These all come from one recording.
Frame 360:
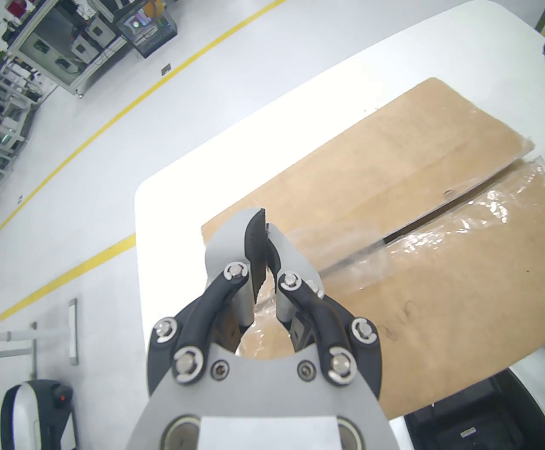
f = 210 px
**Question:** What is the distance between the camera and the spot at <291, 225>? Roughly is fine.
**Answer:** 22 centimetres

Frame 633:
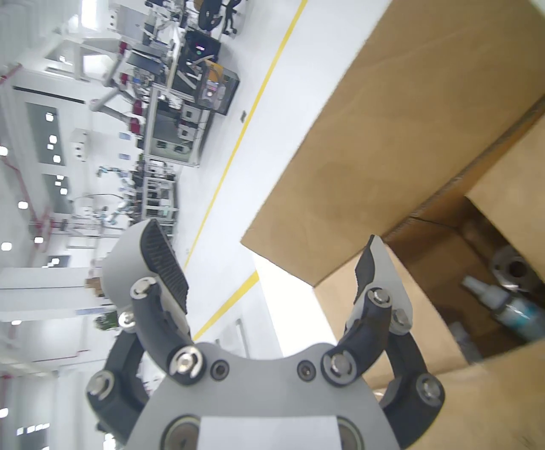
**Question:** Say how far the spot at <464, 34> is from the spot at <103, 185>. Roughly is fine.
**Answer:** 690 centimetres

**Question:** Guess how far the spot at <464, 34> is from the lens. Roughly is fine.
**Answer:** 11 centimetres

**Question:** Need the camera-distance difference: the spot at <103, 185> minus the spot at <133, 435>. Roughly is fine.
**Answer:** 522 centimetres

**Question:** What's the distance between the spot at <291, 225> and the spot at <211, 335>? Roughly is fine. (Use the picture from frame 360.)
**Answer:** 16 centimetres

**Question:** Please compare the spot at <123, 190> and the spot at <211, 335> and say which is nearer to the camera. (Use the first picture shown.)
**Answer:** The spot at <211, 335>

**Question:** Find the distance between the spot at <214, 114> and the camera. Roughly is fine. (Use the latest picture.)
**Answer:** 308 centimetres

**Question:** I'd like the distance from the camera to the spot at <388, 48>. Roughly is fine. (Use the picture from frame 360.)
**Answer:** 40 centimetres

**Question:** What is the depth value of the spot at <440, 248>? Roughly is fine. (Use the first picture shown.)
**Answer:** 16 centimetres

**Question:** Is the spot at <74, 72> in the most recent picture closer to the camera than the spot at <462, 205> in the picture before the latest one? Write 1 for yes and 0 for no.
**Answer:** 0

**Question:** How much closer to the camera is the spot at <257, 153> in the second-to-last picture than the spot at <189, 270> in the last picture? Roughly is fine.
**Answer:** 328 centimetres

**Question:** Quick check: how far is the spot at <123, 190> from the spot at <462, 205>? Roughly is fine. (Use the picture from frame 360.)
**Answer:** 199 centimetres

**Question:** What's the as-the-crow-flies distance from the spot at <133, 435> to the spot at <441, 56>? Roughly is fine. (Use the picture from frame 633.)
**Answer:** 23 centimetres

